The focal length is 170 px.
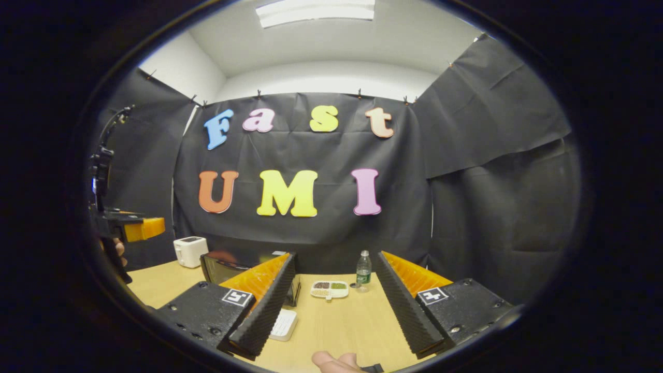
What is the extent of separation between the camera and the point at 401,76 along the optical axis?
1.246 metres

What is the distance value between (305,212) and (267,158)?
0.448 meters

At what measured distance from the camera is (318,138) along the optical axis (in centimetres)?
100.6

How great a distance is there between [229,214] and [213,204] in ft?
0.448

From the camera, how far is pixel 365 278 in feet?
1.897

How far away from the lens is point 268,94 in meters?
1.039

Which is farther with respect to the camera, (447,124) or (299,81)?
(299,81)

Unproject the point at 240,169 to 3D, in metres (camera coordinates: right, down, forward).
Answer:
(-0.584, -0.149, 0.936)

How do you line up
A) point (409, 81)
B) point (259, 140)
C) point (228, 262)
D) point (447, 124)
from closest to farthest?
point (228, 262)
point (447, 124)
point (259, 140)
point (409, 81)

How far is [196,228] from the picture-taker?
2.484 feet

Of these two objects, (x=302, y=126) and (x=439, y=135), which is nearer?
(x=439, y=135)

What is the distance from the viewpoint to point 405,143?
1.017 metres

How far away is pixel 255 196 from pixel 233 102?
870mm

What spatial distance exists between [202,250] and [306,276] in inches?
24.60

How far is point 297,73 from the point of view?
1.192 m

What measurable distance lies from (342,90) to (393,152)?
0.737m

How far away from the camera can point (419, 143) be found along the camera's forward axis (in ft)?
3.324

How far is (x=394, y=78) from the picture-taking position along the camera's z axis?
4.033 feet

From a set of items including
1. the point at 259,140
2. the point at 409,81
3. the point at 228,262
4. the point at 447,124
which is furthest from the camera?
the point at 409,81

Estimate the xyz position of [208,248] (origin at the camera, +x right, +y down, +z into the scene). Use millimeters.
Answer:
(-777, 414, 765)

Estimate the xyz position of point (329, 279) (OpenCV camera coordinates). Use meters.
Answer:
(-0.019, 0.502, 0.718)

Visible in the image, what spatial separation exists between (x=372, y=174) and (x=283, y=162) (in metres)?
0.536

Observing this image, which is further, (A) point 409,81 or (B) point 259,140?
(A) point 409,81
